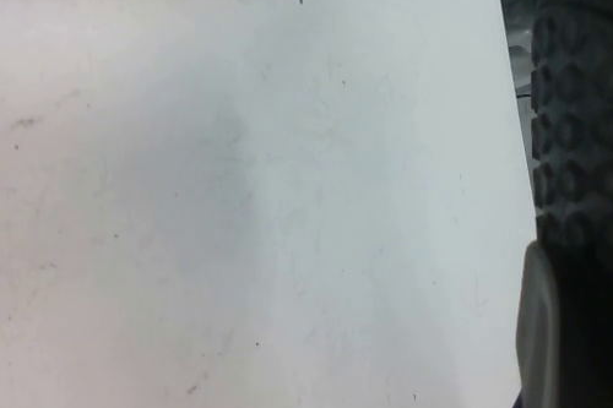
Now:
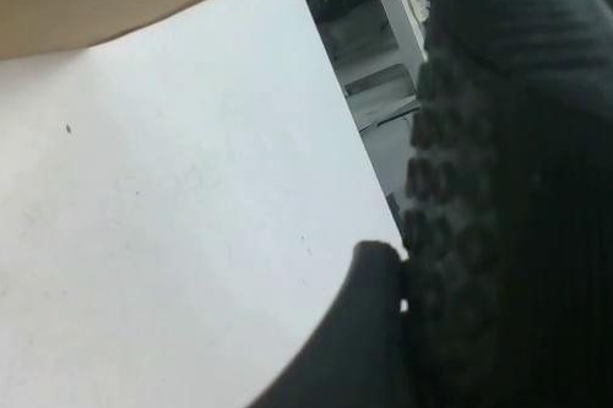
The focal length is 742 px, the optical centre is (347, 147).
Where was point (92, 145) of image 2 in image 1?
[316, 22]
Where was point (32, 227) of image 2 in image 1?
[264, 84]
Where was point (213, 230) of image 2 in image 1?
[394, 141]
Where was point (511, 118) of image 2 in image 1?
moved
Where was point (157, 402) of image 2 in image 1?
[334, 289]
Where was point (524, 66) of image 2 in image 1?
moved
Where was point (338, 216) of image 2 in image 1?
[489, 165]
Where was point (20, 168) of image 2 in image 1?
[261, 24]
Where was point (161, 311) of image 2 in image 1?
[347, 203]
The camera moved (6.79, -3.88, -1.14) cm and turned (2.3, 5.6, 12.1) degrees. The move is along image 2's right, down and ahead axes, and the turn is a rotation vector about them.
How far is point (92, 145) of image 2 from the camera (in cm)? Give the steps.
In image 1: (316, 22)
Lens distortion: small
Without the rotation = (316, 22) rotated by (-2.3, -5.6, -12.1) degrees = (221, 68)
Parallax in x = 221 − 92 = 129 px
Pixels from centre = 221 − 347 = -126 px
Depth = (focal length × move right − pixels from centre × move ahead) ÷ parallax = (742 × 6.79 − (-126) × (-1.14)) ÷ 129 = (5038.18 − 143.64) ÷ 129 = 4894.54 ÷ 129 = 37.9 cm
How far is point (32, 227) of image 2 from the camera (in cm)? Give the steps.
In image 1: (264, 84)
Lens distortion: small
Without the rotation = (264, 84) rotated by (-2.3, -5.6, -12.1) degrees = (182, 140)
Parallax in x = 182 − 32 = 150 px
Pixels from centre = 182 − 347 = -165 px
Depth = (focal length × move right − pixels from centre × move ahead) ÷ parallax = (742 × 6.79 − (-165) × (-1.14)) ÷ 150 = (5038.18 − 188.1) ÷ 150 = 4850.08 ÷ 150 = 32.3 cm
